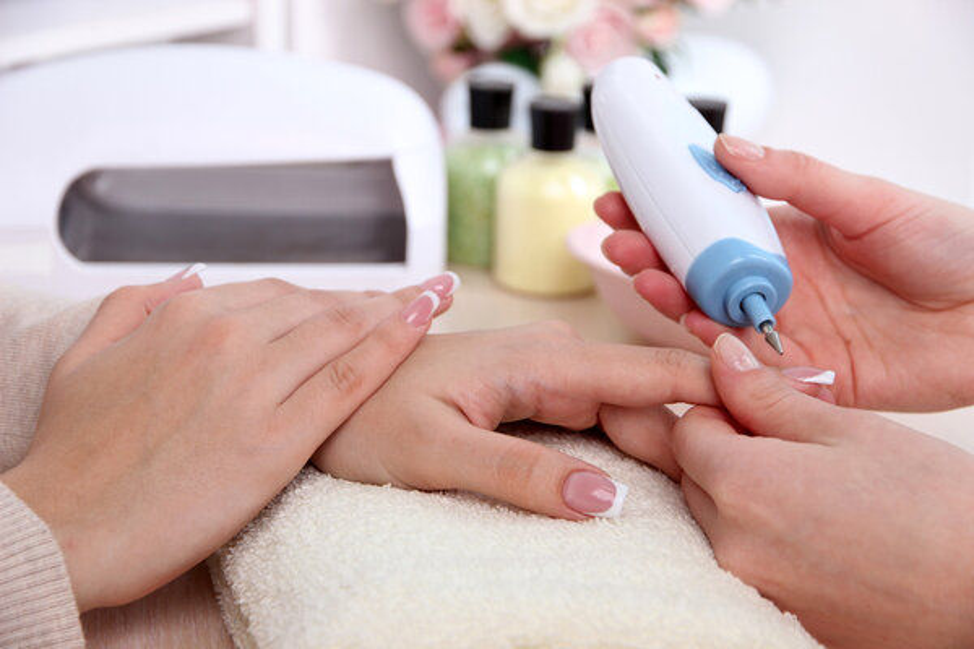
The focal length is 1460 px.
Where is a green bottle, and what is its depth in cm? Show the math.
Pixel: (479, 172)
Edges: (463, 263), (494, 80)
Size in the image = sqrt((494 - 463)^2 + (263 - 80)^2) = 186 px
Physical size: about 9.6 cm
Distance = focal length * physical size / size in the image = 1460 * 9.6 / 186 = 75.4 cm
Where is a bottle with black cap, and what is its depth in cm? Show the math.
Pixel: (544, 206)
Edges: (534, 294), (559, 99)
Size in the image = sqrt((559 - 534)^2 + (294 - 99)^2) = 197 px
Physical size: about 9.6 cm
Distance = focal length * physical size / size in the image = 1460 * 9.6 / 197 = 71.1 cm
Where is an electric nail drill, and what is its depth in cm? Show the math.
Pixel: (690, 197)
Edges: (609, 64), (781, 352)
Size in the image = sqrt((781 - 609)^2 + (352 - 64)^2) = 335 px
Physical size: about 12.0 cm
Distance = focal length * physical size / size in the image = 1460 * 12.0 / 335 = 52.3 cm
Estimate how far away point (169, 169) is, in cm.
68.0
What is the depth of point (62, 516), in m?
0.442
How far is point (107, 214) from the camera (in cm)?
68.2
